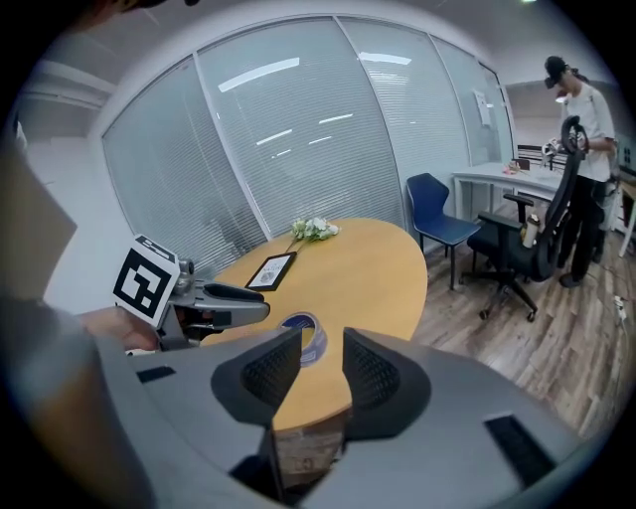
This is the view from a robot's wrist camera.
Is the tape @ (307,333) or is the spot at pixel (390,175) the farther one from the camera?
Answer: I'd go with the spot at pixel (390,175).
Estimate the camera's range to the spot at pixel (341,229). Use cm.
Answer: Looks like 72.5 cm.
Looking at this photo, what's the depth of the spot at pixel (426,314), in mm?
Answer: It's about 895 mm away.
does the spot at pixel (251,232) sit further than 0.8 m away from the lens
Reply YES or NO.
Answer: YES
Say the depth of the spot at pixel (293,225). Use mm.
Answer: It's 814 mm away.
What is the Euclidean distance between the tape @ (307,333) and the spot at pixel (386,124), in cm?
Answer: It comes to 134.0 cm.
